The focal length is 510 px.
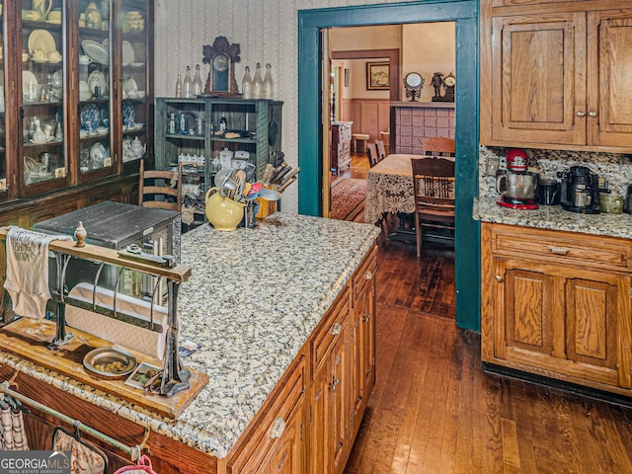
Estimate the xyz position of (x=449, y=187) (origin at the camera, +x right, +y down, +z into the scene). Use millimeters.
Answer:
(1293, -482, 4930)

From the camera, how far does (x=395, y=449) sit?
2209mm

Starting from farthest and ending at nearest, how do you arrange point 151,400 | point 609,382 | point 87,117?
point 87,117 → point 609,382 → point 151,400

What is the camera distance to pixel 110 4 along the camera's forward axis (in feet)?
12.7

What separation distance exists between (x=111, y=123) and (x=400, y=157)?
11.7ft

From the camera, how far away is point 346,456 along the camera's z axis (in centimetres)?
200

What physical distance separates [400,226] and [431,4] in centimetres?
301

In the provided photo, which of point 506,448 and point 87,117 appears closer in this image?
point 506,448

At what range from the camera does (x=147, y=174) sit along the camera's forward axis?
404 centimetres

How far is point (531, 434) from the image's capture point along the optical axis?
231 cm

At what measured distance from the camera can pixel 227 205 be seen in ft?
7.57

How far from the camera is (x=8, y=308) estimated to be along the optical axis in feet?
4.21

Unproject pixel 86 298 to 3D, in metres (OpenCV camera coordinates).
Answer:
(-0.51, 0.14, 1.14)

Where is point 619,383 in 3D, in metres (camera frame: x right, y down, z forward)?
(1.50, 0.72, 2.52)

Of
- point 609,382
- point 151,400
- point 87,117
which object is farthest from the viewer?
point 87,117

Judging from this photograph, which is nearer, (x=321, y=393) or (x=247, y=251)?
(x=321, y=393)

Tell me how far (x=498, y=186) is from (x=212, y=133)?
88.9 inches

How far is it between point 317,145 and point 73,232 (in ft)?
8.48

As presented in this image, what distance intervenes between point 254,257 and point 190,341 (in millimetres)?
738

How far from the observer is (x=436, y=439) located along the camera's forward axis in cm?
228

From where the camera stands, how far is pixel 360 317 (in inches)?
84.7

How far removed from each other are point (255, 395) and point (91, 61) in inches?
140

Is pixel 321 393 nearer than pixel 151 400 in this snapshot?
No
